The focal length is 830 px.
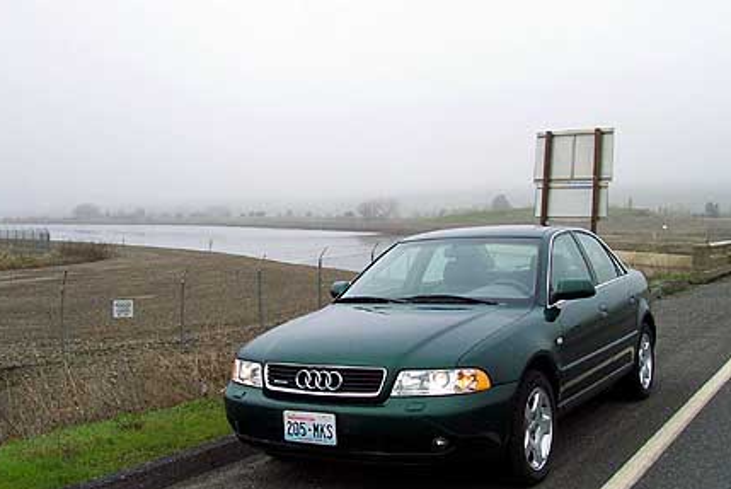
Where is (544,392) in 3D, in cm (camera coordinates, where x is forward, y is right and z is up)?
(514, 112, -93)

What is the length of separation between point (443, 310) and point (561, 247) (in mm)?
1435

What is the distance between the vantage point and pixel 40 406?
26.3 ft

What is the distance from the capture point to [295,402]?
15.4 ft

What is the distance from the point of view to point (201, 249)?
64003 mm

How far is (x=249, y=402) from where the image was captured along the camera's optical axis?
484 cm

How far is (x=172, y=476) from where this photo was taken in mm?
5172

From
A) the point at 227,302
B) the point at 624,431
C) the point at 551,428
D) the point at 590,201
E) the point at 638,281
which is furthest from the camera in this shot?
the point at 227,302

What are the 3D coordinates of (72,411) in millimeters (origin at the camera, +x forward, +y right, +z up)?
(7580, -2707, -1544)

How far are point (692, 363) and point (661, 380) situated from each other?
106 cm

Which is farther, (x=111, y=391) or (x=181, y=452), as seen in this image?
(x=111, y=391)

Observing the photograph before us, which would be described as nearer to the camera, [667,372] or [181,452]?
[181,452]

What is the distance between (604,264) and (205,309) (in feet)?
54.1

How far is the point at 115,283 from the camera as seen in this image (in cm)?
3161

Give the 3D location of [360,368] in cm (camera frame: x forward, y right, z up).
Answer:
(454, -3, -69)

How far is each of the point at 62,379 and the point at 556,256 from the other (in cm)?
646

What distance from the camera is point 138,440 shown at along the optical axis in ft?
18.7

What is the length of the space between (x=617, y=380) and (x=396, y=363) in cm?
301

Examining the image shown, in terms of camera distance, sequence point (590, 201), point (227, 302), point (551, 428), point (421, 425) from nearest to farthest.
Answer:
point (421, 425) < point (551, 428) < point (590, 201) < point (227, 302)

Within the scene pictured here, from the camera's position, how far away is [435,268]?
6.15 metres

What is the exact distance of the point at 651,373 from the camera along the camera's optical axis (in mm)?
7717

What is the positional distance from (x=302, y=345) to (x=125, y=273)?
111ft

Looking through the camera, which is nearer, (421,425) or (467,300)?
(421,425)
